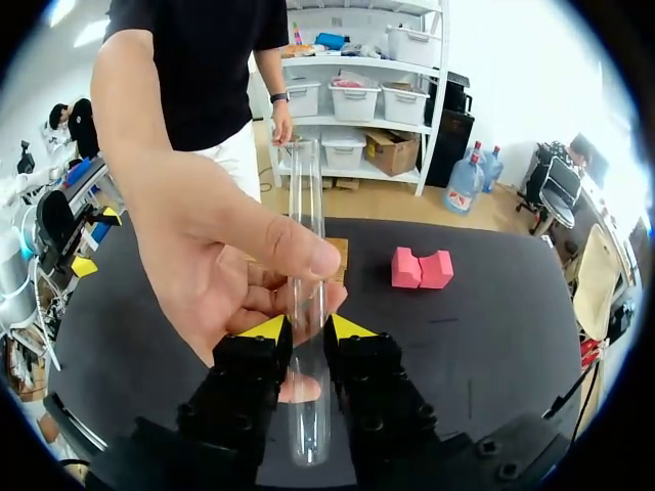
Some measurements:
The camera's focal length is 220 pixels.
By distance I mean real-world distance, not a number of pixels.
Q1. How far is the point at [366, 59] to the point at [157, 259]? No need to be exact. Write numbers in words.
A1. One hundred thirty-seven centimetres

Q2. Give the depth of the point at [444, 82] relative to the camera. No need to be exact. Write numbers in words.
A2. Eighty-seven centimetres

Q3. Checking: how far is the point at [157, 259] from my camera right now? No need to be exact. Write numbers in words.
A3. Nine centimetres

